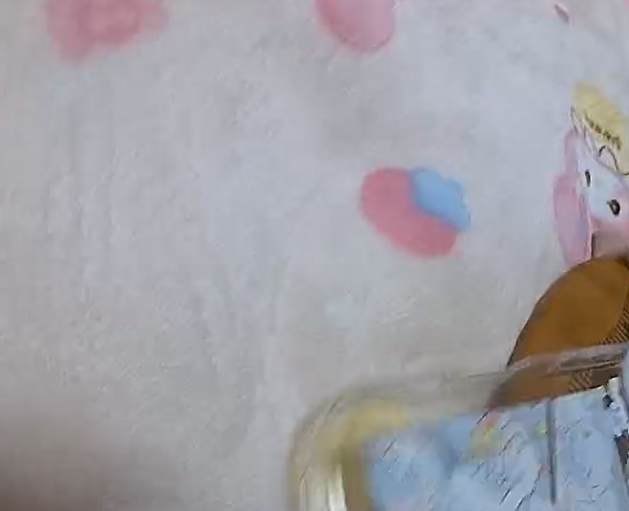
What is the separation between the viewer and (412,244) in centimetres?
15.0

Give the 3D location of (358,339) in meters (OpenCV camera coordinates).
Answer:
(0.010, 0.019, 0.132)

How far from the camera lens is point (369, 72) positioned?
160 mm

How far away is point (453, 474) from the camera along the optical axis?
121mm

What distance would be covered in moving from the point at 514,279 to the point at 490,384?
3.9 cm

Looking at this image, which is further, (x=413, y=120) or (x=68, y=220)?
(x=413, y=120)

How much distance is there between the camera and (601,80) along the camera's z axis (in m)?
0.25

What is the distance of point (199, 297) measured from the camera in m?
0.11

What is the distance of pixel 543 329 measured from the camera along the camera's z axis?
0.17m

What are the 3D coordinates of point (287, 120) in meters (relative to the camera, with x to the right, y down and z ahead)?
(-0.007, -0.032, 0.139)

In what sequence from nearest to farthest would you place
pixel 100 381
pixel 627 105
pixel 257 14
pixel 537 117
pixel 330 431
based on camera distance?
pixel 100 381
pixel 330 431
pixel 257 14
pixel 537 117
pixel 627 105

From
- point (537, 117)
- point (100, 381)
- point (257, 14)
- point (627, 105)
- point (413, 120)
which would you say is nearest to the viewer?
point (100, 381)

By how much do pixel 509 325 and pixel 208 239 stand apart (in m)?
0.09

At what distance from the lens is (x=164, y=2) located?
0.416 feet

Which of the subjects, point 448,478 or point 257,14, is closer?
point 448,478

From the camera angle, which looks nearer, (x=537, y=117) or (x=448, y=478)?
(x=448, y=478)

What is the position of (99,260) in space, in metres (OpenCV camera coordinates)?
(-0.039, 0.000, 0.103)

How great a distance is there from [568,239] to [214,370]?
0.14 metres

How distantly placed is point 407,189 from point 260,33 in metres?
0.06

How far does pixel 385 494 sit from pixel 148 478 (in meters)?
0.05

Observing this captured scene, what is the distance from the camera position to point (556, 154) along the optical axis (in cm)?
20.4

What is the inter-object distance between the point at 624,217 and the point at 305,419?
0.578 ft

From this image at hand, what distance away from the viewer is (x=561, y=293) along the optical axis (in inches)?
7.09
